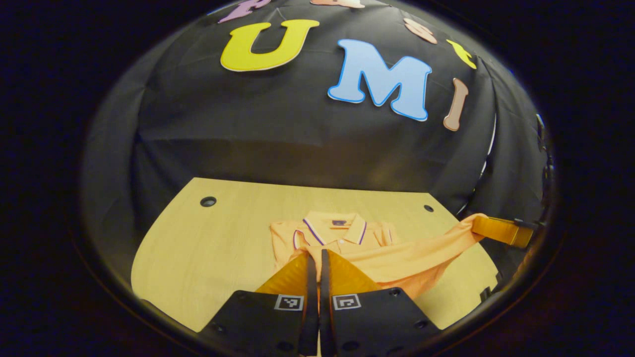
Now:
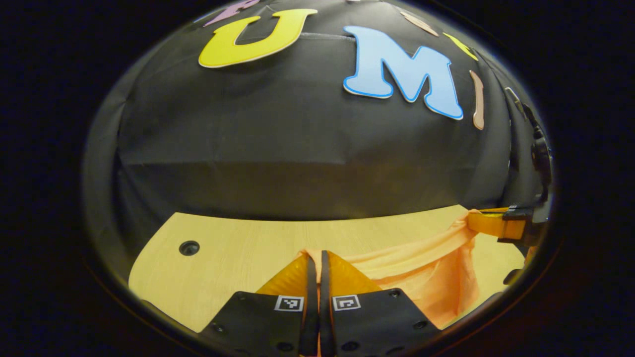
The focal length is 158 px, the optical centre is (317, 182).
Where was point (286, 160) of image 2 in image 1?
[284, 142]
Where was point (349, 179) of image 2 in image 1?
[325, 158]
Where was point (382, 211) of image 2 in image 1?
[350, 184]
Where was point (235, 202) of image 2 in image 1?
[245, 169]
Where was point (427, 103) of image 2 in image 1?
[393, 107]
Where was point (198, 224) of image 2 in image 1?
[215, 184]
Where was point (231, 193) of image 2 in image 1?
[243, 162]
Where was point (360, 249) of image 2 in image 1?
[327, 205]
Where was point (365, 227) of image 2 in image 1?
[335, 193]
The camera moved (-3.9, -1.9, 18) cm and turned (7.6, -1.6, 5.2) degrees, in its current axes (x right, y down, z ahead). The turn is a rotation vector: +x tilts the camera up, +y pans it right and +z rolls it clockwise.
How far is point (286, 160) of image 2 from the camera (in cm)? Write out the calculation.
In image 1: (284, 142)
Lens distortion: too large to triangulate
Estimated depth ≈ 35.0 cm
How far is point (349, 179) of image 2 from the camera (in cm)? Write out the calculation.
In image 1: (325, 158)
Lens distortion: small
With the camera's turn undone = (325, 158) rotated by (-7.6, 1.6, -5.2) degrees = (328, 178)
Disparity in x = 328 − 349 = -21 px
Pixels from centre = 328 − 317 = 11 px
Depth = (focal length × move right − pixels from centre × move ahead) / disparity = (158 × (-3.9) − 11 × 18) / (-21) = (-616.2 − 198) / (-21) = -814.2 / (-21) = 38.8 cm
